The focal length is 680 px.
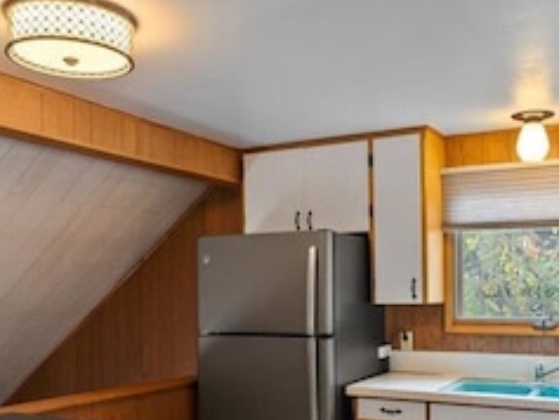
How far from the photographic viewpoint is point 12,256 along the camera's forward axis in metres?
3.66

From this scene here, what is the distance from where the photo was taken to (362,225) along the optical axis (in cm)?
374

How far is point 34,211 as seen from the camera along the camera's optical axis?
3506mm

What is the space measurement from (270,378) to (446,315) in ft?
3.65

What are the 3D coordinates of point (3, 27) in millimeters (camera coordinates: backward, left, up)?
(-2295, 874, 567)

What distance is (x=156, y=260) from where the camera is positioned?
180 inches

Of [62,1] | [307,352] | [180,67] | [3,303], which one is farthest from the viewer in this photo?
[3,303]

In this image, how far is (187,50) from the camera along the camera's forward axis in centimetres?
250

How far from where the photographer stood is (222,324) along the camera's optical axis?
140 inches

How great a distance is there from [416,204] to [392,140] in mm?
372

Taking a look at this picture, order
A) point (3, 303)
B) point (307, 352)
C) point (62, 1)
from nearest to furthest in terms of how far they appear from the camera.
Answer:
point (62, 1) < point (307, 352) < point (3, 303)

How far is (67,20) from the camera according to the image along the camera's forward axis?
205cm

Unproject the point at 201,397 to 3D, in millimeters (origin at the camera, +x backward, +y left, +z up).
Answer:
(-3553, 412, -1014)

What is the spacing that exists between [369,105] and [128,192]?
1.48 metres

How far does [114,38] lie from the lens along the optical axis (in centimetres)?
214

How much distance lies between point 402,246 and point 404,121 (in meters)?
0.65

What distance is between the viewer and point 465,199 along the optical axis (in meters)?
3.76

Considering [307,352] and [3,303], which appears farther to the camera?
[3,303]

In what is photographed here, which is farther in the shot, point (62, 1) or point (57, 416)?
point (57, 416)

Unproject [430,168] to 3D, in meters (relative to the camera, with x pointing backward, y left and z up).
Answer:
(-3.66, -0.82, 0.21)

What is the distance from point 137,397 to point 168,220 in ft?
4.49

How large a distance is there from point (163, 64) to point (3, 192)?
1.15m

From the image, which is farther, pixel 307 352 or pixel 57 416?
pixel 307 352
